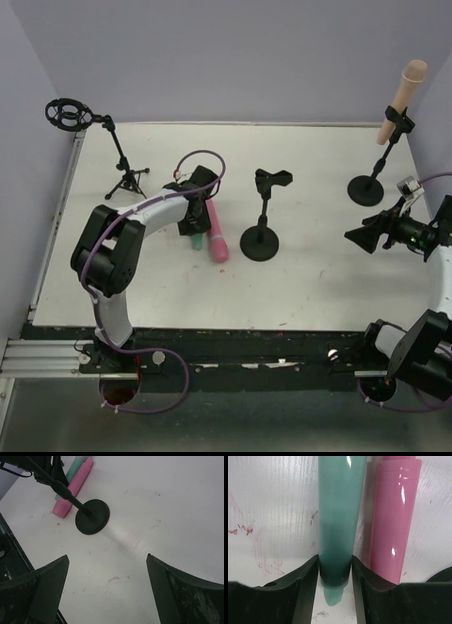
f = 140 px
Q: Estimate how far from the lens pixel (250, 480) is. In millimetres, please. Just the number.
A: 119
Q: Which is the far one, pixel (277, 517) or pixel (377, 575)?
A: pixel (277, 517)
Q: how about the pink microphone located at (394, 519), is it farther than 80 millimetres from the camera
A: Yes.
Q: Pick the farther one: pixel (263, 501) or pixel (353, 509).
A: pixel (263, 501)
Q: Pixel (292, 545): more than 63 millimetres from the lens or not?
A: Yes.
Q: What's the range from the camera to pixel (273, 522) in millimetres? Just the number.
A: 136
Q: Work out how far pixel (377, 575) is from the pink microphone located at (394, 519). In millimetres, please. Just the number.
A: 47
